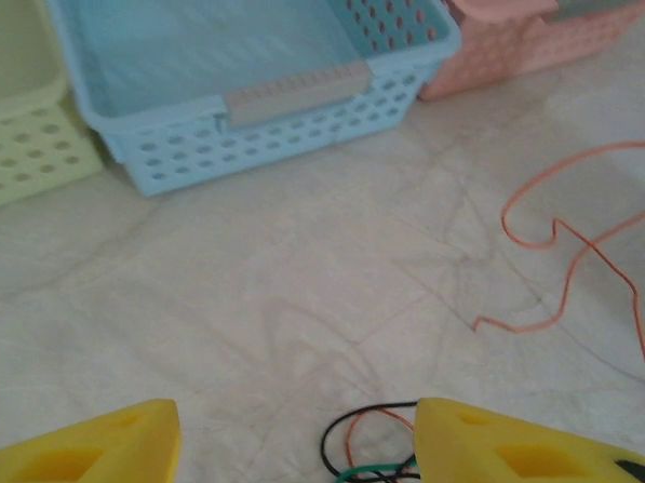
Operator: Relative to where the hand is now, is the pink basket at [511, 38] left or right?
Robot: Right
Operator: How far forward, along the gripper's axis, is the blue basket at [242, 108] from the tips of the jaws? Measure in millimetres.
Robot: 150mm
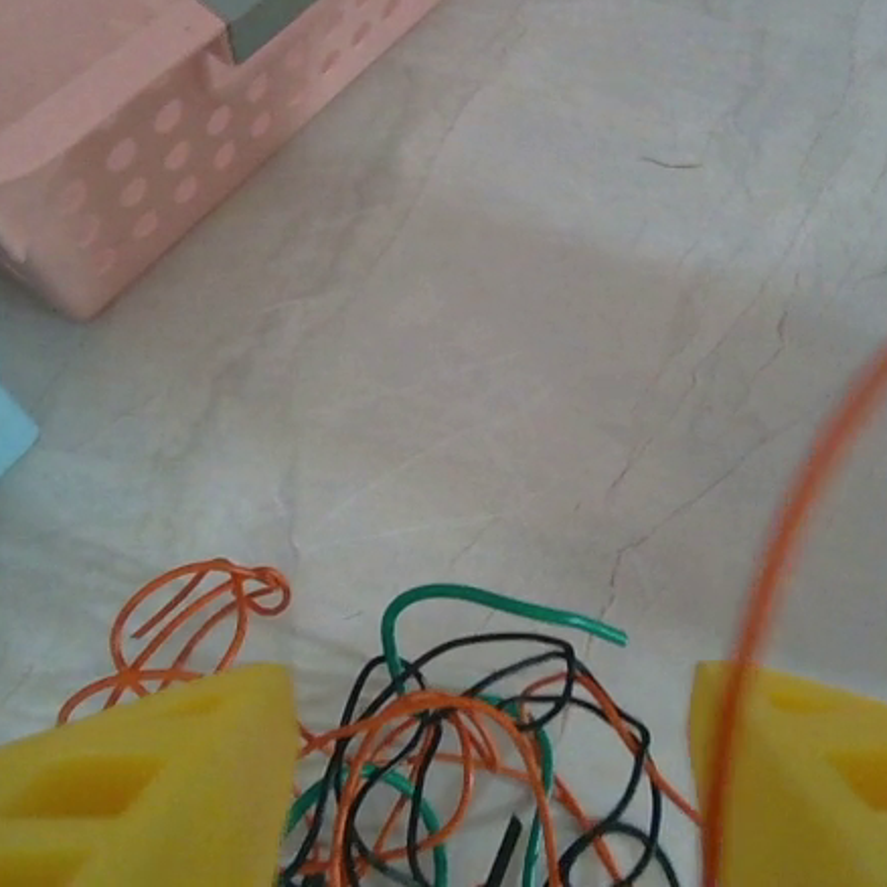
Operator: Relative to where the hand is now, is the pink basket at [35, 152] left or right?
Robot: Left
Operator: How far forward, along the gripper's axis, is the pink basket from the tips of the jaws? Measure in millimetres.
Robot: 82mm
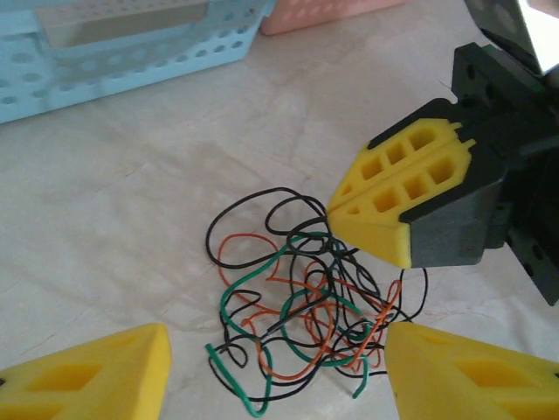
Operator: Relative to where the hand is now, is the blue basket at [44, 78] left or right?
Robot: Left
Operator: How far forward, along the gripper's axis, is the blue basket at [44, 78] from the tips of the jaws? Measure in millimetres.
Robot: 127mm
